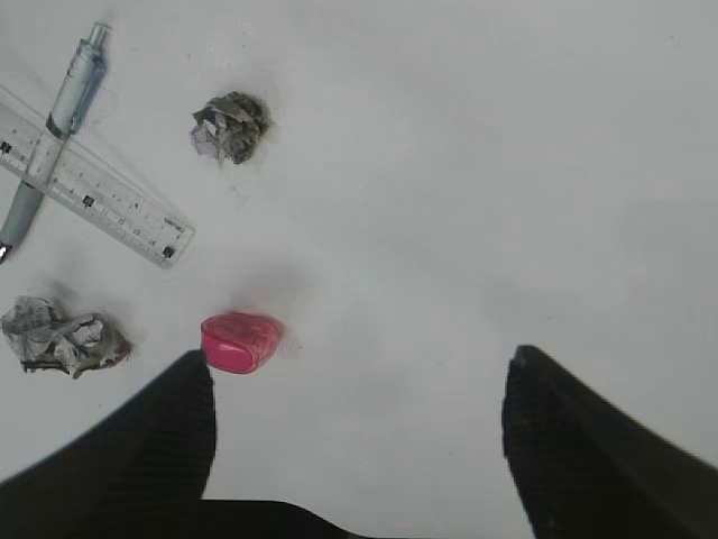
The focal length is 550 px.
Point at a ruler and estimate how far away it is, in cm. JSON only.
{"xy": [83, 184], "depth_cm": 30.4}
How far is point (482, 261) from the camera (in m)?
0.289
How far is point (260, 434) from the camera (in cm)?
33.2
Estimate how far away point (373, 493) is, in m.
0.330
